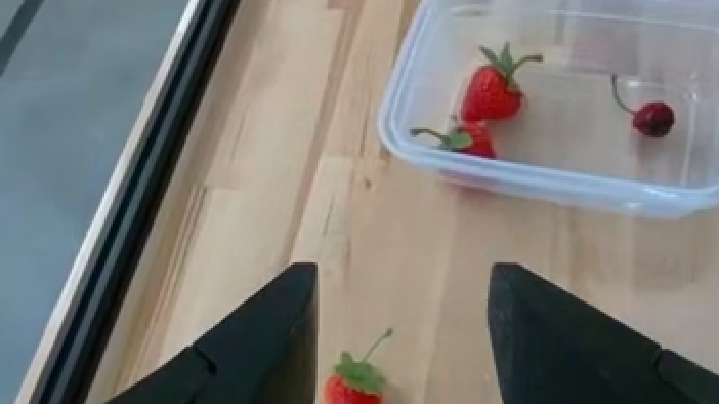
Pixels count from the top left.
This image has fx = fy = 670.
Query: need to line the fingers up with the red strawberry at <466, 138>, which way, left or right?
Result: Right.
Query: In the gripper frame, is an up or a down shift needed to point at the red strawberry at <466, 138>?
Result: Down.
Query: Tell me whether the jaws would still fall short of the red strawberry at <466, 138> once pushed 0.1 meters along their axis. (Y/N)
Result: Y.
